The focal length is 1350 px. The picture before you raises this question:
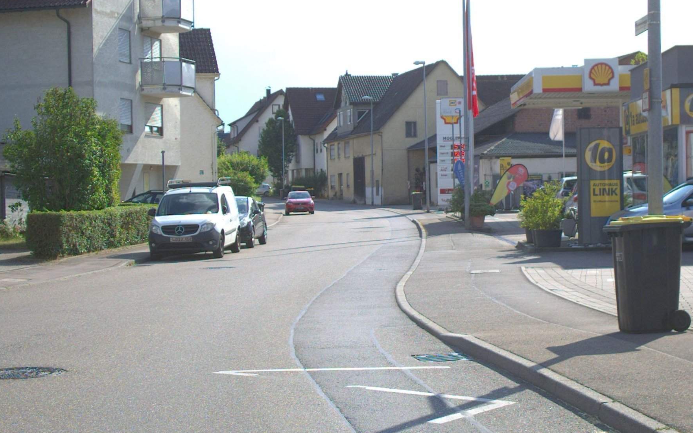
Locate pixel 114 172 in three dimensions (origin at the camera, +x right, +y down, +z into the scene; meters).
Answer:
(-6.44, -1.23, 37.46)

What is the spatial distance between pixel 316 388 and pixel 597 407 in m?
2.26

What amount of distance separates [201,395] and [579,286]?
9.96 m

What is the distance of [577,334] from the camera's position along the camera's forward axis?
12516mm

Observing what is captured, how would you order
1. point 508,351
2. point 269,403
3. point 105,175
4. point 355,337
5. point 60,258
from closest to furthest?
point 269,403 < point 508,351 < point 355,337 < point 60,258 < point 105,175

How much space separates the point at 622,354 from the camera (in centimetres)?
1100

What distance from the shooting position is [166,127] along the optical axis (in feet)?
187

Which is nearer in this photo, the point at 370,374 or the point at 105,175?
the point at 370,374

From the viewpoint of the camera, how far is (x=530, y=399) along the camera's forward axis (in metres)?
9.64

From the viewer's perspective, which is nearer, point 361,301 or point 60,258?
point 361,301

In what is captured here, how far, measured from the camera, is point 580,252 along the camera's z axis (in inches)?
1071

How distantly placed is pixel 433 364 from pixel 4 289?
12.2 m

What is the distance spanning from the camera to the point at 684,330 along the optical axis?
487 inches

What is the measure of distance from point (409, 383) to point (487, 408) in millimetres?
1320

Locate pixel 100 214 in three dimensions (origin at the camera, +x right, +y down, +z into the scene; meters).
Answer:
(-6.01, -0.05, 32.92)

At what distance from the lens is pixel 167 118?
56969 mm

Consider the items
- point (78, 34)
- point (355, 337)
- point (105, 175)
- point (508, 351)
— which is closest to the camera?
point (508, 351)

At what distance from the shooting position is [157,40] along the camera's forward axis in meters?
56.0

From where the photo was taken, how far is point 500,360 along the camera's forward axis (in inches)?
456

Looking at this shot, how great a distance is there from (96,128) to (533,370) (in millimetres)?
28151

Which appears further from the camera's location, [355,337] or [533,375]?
[355,337]

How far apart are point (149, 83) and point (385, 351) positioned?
43888 mm

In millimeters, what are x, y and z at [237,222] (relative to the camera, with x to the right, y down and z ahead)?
(-2689, 158, 33287)
